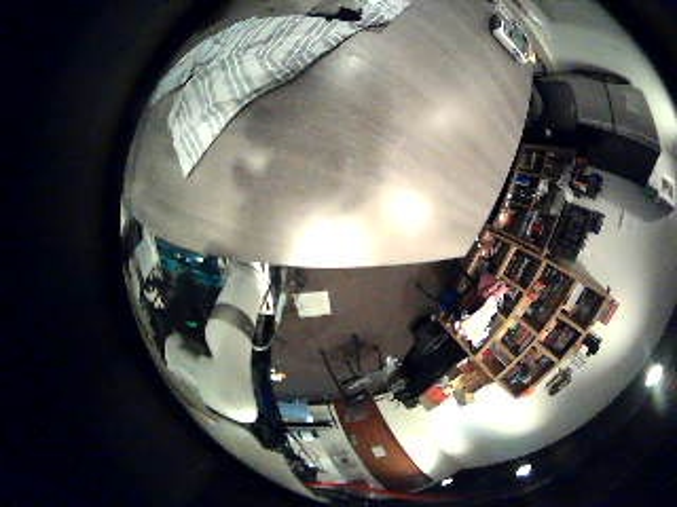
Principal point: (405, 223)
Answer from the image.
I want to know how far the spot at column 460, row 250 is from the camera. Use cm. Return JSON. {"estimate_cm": 44}
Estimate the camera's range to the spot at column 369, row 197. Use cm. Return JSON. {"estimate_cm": 27}
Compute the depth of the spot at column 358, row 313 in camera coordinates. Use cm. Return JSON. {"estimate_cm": 140}
